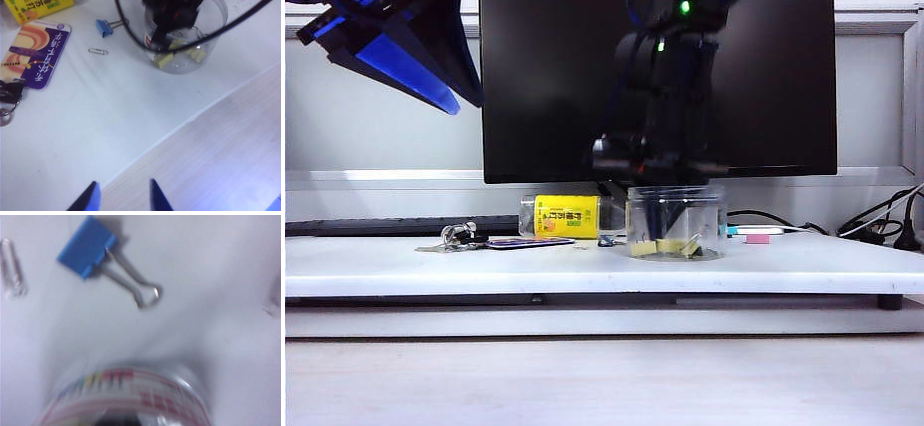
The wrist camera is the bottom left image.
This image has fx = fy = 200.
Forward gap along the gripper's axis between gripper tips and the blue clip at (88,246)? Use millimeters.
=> 31 millimeters
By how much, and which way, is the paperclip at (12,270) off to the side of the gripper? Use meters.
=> 0.056 meters to the left
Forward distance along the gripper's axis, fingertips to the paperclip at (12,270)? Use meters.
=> 0.034 meters
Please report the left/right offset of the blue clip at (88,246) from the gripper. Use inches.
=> 0.6 inches to the left
